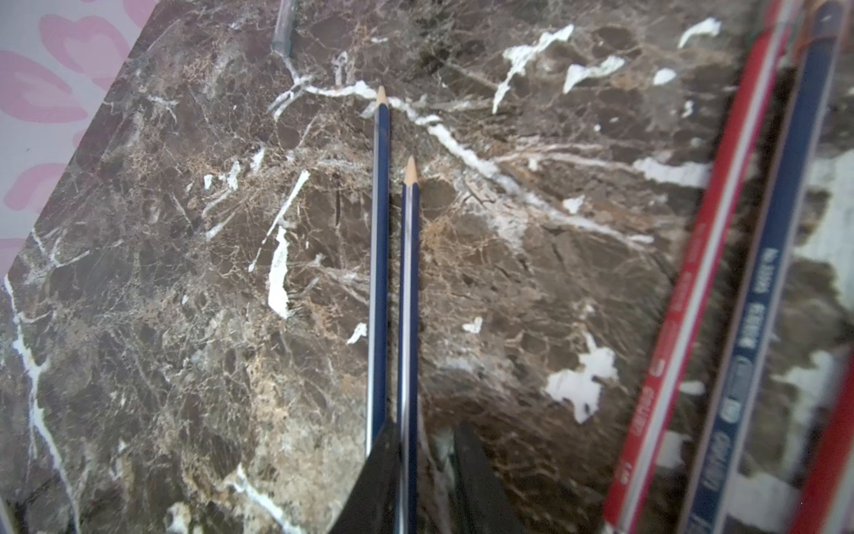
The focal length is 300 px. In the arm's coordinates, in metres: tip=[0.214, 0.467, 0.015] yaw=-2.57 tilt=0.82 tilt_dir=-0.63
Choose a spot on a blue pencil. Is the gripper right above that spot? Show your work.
Blue pencil: pixel (736, 388)
Going straight down, the gripper lands at: (425, 439)
Gap right in the image ~ 0.082 m
Gap up in the image ~ 0.016 m
Image right, in the arm's axes = (cos(yaw), sin(yaw)) = (cos(-2.57), sin(-2.57)) = (-0.841, -0.541)
Image up, in the arm's axes = (-sin(yaw), cos(yaw)) = (0.541, -0.841)
Move = gap right * image right + gap up * image up = 0.082 * (-0.841, -0.541) + 0.016 * (0.541, -0.841) = (-0.060, -0.058) m
New position = tip + move = (0.214, 0.467) + (-0.060, -0.058) = (0.154, 0.409) m
Length of the move = sqrt((-0.060)**2 + (-0.058)**2) = 0.083 m
Lined up (within 0.02 m)? 0.083 >= 0.02, so no
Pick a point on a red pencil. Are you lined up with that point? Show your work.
Red pencil: pixel (633, 471)
Going straight down, the gripper lands at: (425, 439)
Gap right in the image ~ 0.057 m
Gap up in the image ~ -0.004 m
Image right, in the arm's axes = (cos(yaw), sin(yaw)) = (cos(-2.57), sin(-2.57)) = (-0.841, -0.541)
Image up, in the arm's axes = (-sin(yaw), cos(yaw)) = (0.541, -0.841)
Move = gap right * image right + gap up * image up = 0.057 * (-0.841, -0.541) + (-0.004) * (0.541, -0.841) = (-0.050, -0.027) m
New position = tip + move = (0.214, 0.467) + (-0.050, -0.027) = (0.164, 0.440) m
Length of the move = sqrt((-0.050)**2 + (-0.027)**2) = 0.057 m
Lined up (within 0.02 m)? 0.057 >= 0.02, so no
